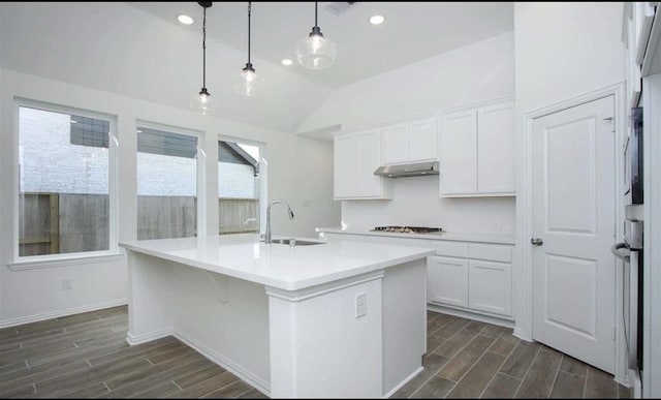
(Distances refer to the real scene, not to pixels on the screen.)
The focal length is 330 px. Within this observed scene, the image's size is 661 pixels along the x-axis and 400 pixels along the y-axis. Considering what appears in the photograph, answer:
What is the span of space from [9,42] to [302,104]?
11.3ft

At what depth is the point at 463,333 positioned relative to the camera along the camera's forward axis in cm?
269

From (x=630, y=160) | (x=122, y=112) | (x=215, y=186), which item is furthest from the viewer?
(x=215, y=186)

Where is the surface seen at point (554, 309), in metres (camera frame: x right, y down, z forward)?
(1.42, 0.69, 2.07)

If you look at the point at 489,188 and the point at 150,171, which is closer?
the point at 489,188

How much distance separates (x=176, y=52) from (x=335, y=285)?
2266mm

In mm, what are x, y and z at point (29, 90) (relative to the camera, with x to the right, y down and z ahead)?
(-2667, -970, 2893)

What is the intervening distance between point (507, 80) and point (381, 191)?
1.81m

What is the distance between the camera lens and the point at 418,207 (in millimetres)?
4082

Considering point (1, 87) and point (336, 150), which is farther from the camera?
point (336, 150)

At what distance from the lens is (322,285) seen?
1.23m

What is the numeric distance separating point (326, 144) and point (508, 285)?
12.7 ft

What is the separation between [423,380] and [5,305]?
3.68 metres

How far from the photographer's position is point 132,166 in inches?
141

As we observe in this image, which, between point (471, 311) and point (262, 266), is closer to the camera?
point (262, 266)

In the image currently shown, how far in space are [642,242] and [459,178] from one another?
2.32 m

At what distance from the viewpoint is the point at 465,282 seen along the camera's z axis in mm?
3053

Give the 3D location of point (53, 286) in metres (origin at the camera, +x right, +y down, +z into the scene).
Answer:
(-2.64, 0.83, 3.11)

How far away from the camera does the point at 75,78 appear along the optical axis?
2943mm

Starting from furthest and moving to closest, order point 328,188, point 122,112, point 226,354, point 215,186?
point 328,188, point 215,186, point 122,112, point 226,354

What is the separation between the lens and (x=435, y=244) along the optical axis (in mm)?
3271

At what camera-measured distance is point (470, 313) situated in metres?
3.08

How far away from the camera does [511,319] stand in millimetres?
2787
